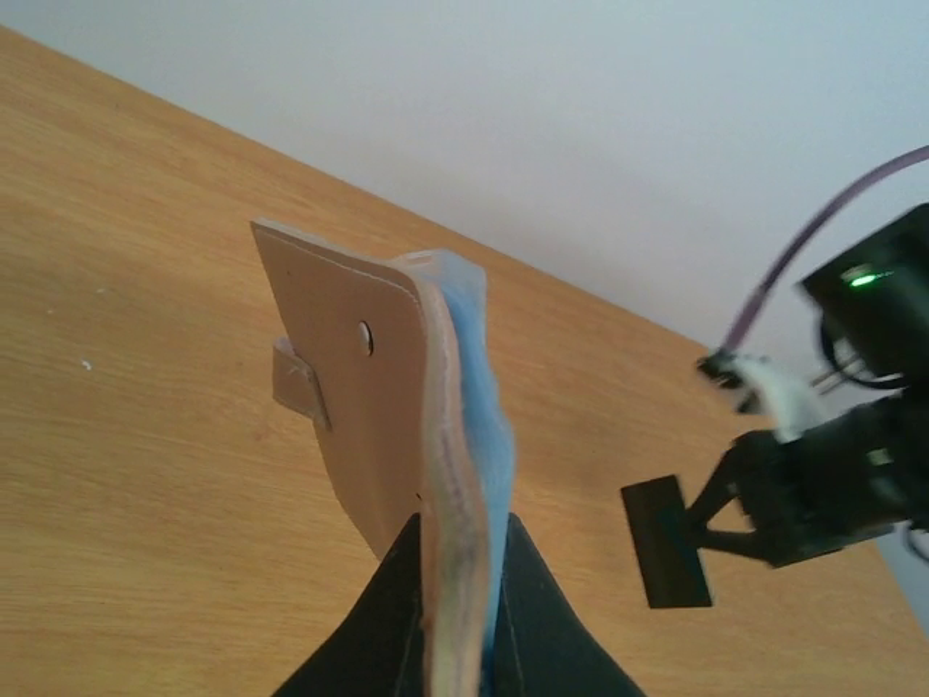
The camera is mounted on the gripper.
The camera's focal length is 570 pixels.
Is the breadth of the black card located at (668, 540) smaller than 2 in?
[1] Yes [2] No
1
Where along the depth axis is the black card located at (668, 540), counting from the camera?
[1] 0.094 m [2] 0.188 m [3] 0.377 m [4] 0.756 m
3
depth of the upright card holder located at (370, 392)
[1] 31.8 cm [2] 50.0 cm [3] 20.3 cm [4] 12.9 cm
4
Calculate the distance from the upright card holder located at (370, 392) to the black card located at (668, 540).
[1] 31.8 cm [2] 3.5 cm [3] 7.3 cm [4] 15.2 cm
1
